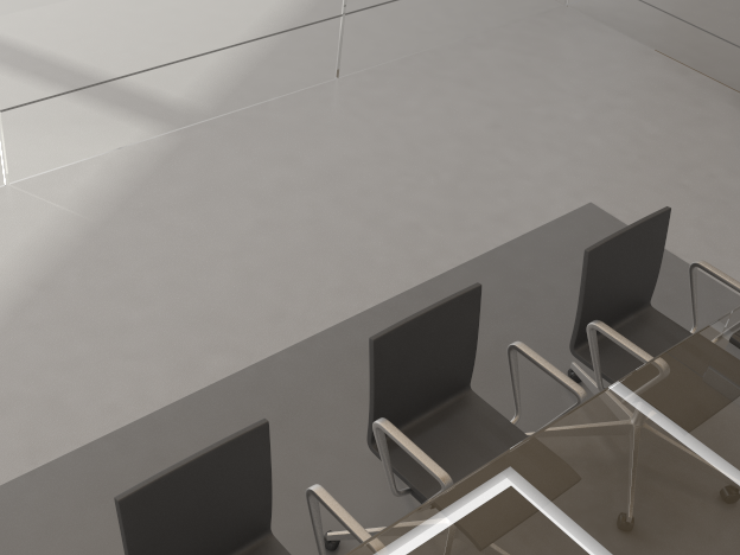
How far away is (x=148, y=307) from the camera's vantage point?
4.00m

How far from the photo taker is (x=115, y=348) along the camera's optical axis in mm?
3801

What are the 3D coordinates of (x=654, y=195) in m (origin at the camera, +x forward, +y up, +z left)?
(5.02, 0.39, -1.33)

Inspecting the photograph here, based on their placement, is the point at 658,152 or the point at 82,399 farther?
the point at 658,152

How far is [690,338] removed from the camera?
3.08m

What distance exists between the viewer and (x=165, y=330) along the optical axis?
391 cm

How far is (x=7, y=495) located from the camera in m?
3.23

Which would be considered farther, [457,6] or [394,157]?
[457,6]

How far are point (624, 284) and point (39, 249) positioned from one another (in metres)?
2.28

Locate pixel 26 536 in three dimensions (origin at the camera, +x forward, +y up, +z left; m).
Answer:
(3.12, -0.78, 1.04)

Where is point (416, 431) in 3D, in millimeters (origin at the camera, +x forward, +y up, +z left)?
(3069, -448, -136)

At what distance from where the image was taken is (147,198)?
4549 mm

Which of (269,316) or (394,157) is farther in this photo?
(394,157)

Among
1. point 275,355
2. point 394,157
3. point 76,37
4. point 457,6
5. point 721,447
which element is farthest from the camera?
point 457,6

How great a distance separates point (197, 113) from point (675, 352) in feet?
9.25

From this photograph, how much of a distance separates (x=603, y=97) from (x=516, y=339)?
2143mm

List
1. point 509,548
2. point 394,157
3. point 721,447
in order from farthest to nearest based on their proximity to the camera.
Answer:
point 394,157, point 721,447, point 509,548

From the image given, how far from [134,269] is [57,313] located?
39cm

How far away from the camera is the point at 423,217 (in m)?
4.67

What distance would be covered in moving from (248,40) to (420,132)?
3.12 ft

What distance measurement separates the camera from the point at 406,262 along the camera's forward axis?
440cm

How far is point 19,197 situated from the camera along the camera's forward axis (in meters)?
4.45

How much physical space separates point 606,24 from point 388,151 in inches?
83.7
